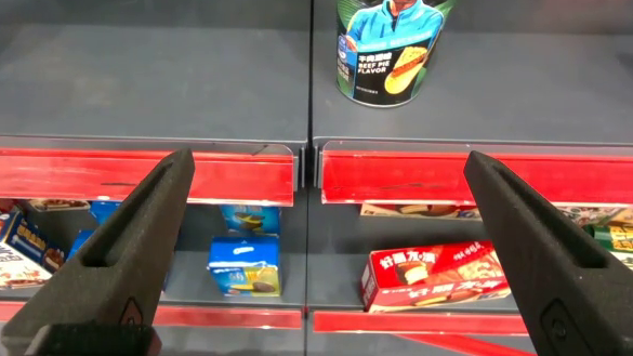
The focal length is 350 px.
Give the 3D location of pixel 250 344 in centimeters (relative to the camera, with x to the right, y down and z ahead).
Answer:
(-11.1, 27.7, 59.2)

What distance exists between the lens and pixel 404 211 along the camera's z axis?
0.629m

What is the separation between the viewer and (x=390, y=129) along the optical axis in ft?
0.847

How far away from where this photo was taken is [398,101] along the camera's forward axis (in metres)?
0.267

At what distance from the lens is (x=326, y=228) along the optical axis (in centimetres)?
63.1

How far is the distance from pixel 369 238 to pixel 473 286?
6.92 inches

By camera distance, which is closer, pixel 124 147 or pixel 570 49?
pixel 124 147

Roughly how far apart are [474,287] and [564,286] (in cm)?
49.5

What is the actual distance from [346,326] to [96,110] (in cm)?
47.4

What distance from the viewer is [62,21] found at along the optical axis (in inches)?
12.63

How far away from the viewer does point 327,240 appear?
619mm

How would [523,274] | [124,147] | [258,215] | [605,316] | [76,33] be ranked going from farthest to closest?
1. [258,215]
2. [76,33]
3. [124,147]
4. [523,274]
5. [605,316]

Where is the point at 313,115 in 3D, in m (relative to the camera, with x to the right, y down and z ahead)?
(-0.003, -0.047, 0.264)

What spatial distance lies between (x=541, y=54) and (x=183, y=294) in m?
0.558

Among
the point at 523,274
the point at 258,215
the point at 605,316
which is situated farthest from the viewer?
the point at 258,215

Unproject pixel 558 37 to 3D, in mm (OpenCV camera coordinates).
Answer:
(220, -128, 325)

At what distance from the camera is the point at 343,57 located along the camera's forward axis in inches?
9.87

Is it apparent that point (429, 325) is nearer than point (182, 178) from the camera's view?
No

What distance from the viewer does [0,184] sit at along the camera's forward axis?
25.2cm

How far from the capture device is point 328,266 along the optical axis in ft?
1.951

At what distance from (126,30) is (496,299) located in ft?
2.046

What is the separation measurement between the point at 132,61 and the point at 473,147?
0.921 ft
